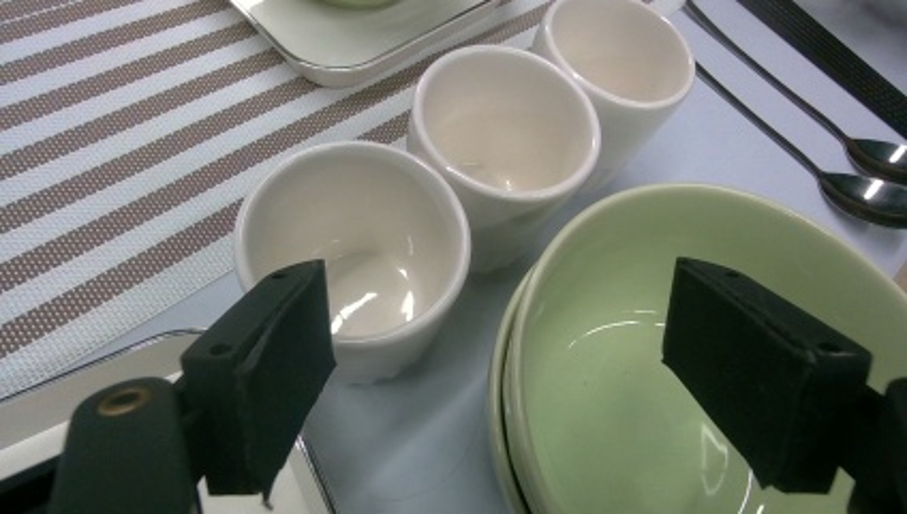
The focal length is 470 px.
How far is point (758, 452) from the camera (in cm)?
7.3
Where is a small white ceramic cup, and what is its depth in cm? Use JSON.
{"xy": [354, 208], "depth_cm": 15.8}
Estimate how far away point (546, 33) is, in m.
0.172
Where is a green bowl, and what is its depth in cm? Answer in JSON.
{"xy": [619, 446], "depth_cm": 15.7}
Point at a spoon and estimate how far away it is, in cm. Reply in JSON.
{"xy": [871, 198], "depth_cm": 24.9}
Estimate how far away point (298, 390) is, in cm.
8.1
